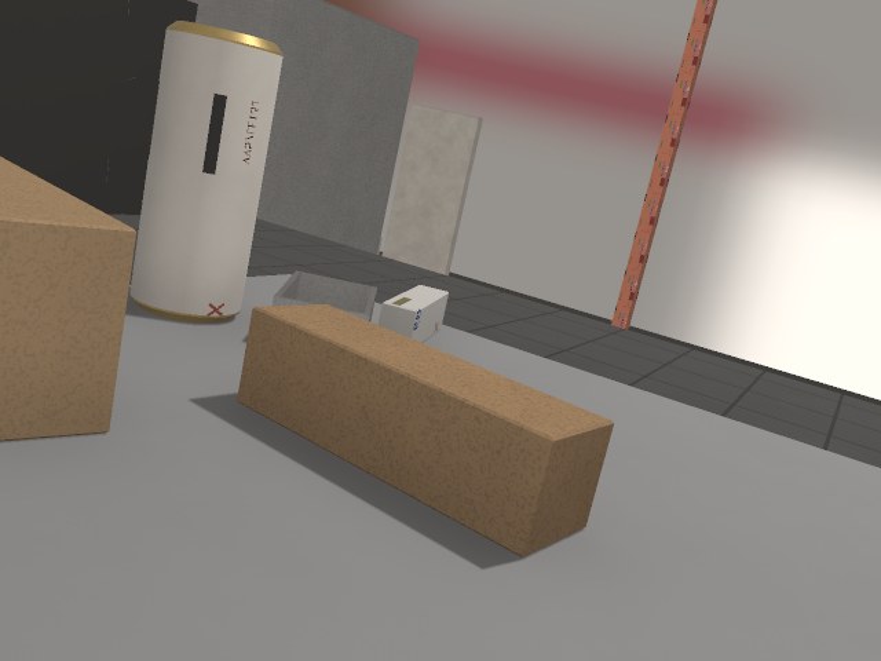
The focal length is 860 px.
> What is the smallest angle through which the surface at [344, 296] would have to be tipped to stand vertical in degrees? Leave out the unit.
0
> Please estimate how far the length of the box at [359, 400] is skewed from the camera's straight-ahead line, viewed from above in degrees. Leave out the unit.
54
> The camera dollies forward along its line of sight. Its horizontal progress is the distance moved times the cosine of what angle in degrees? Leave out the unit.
13
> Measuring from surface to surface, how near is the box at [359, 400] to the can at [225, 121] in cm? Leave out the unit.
8.9
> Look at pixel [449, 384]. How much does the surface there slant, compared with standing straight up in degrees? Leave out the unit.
88
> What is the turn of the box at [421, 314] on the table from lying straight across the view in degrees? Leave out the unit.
77
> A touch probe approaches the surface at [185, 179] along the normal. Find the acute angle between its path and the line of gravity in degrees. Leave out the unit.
90
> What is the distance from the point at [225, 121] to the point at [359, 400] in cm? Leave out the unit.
17.1
